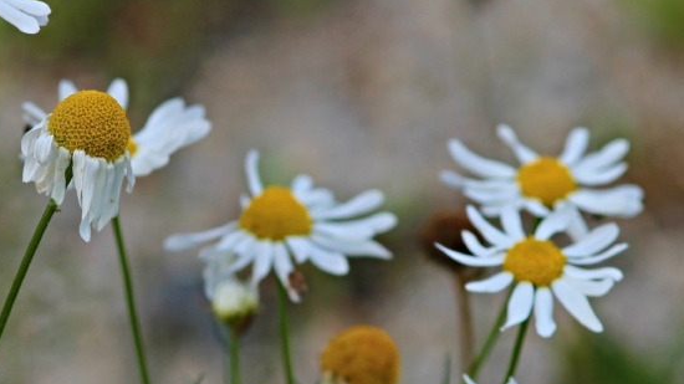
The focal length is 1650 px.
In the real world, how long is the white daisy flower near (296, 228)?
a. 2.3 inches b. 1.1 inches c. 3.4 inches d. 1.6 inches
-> d. 1.6 inches
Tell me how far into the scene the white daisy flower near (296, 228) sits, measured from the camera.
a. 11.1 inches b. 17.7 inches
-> a. 11.1 inches
